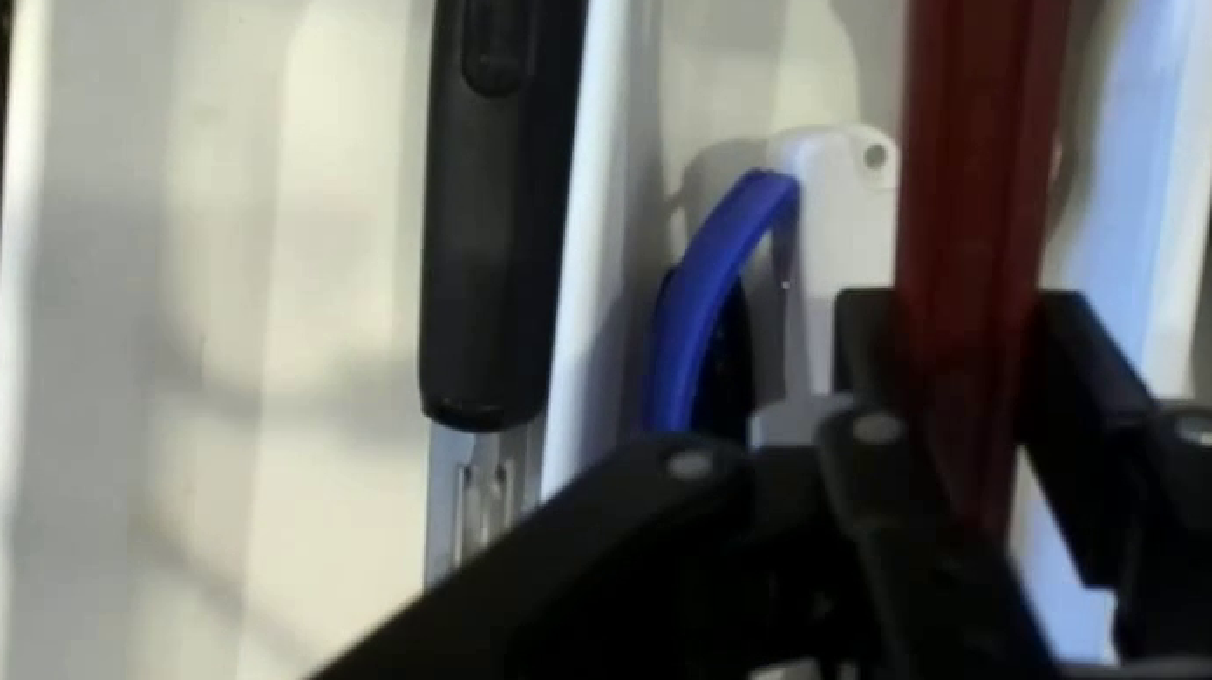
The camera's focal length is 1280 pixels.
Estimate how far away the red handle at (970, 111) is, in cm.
15.0
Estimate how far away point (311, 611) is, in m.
0.257
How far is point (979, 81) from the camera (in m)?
0.147
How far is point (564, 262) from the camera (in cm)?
21.2
